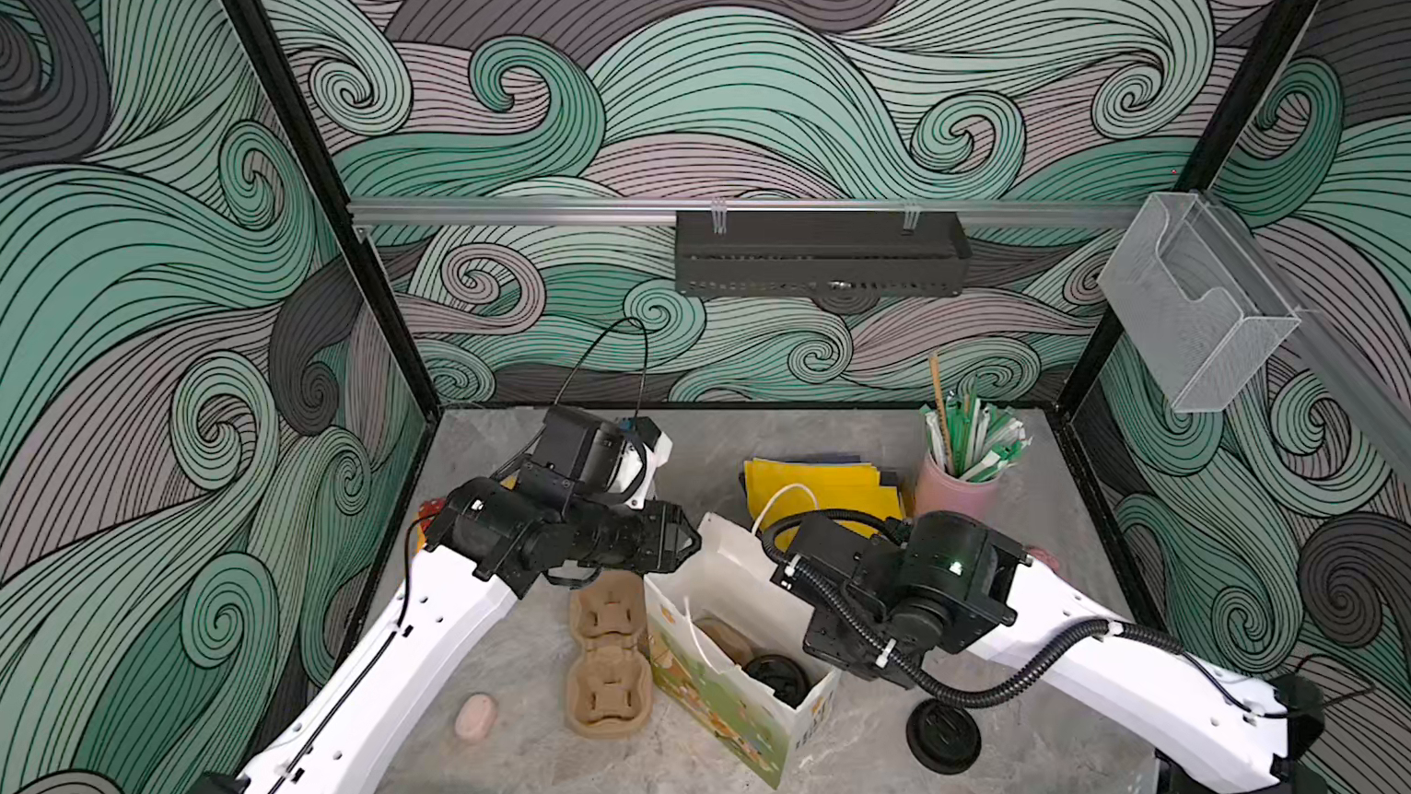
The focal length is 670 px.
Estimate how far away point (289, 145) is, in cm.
87.6
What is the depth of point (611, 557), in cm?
59.9
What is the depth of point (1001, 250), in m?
1.03
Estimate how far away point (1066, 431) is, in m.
1.26
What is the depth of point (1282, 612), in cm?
80.9
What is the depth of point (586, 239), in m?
1.03
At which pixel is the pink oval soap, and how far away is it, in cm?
(475, 716), 84.8 cm
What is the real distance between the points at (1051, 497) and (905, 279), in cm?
46.1
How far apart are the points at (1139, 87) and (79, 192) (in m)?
1.15
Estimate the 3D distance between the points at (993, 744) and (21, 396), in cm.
104.5
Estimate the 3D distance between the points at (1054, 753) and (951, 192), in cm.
77.0
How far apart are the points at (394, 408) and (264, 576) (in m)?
0.40
